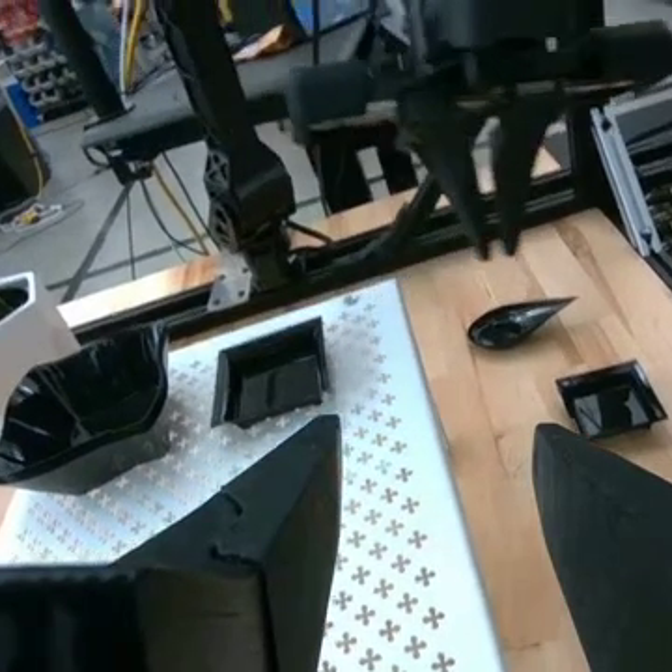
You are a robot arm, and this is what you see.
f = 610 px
**Question:** Find the true width of the small black plate seen at [271, 379]. (in centimetres) Just the number.
**Answer:** 6.1

**Question:** camera to the small black plate seen at [271, 379] distance pls
(in centimetres) Just the number.
**Answer:** 32.1

